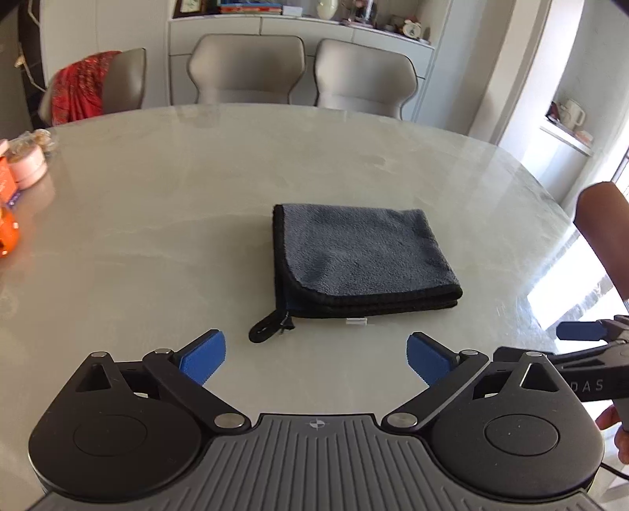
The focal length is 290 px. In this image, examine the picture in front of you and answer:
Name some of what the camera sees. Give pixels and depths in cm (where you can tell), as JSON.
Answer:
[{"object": "red cloth", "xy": [87, 90]}, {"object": "grey towel", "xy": [362, 252], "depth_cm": 27.9}, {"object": "marble table", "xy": [157, 220], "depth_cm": 30.3}]

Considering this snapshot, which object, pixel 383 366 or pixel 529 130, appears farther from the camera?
pixel 529 130

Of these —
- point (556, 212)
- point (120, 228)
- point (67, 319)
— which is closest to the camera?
point (67, 319)

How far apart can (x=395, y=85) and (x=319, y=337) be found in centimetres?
116.6

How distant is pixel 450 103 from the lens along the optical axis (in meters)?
1.234

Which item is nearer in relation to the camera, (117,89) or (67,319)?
(67,319)

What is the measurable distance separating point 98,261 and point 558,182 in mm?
2386

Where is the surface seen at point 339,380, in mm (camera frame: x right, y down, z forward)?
(20, 88, 215)

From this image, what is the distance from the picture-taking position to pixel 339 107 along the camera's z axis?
107.6 centimetres

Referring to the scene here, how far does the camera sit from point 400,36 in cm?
98.8

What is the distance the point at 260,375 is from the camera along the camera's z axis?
0.208m

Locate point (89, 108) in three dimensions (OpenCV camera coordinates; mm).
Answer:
(-787, -555, 684)

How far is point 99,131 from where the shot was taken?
44.9 cm

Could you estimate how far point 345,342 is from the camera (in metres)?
0.238

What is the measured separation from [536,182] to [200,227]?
806 millimetres

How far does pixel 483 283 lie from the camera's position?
30.9 cm

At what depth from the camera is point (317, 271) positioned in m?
0.252

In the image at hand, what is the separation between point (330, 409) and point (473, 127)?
66.61 inches
